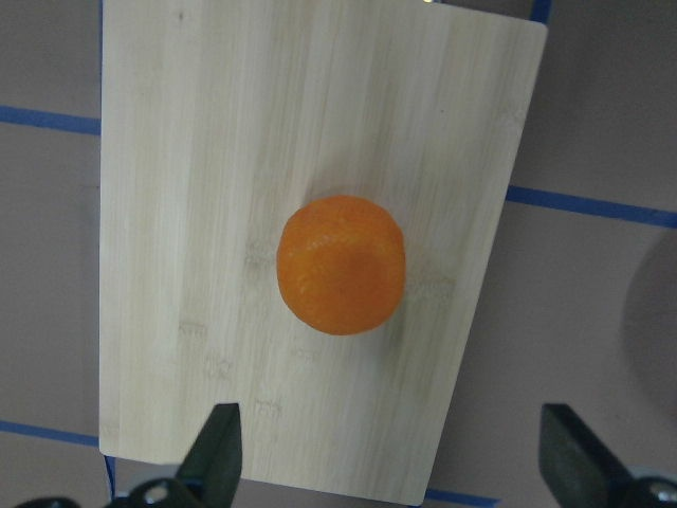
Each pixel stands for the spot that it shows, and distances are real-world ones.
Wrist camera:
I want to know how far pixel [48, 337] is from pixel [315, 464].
21.2 cm

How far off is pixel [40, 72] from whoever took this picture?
28.6 cm

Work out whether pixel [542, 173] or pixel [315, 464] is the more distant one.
pixel [315, 464]

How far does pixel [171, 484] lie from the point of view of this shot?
10.7 cm

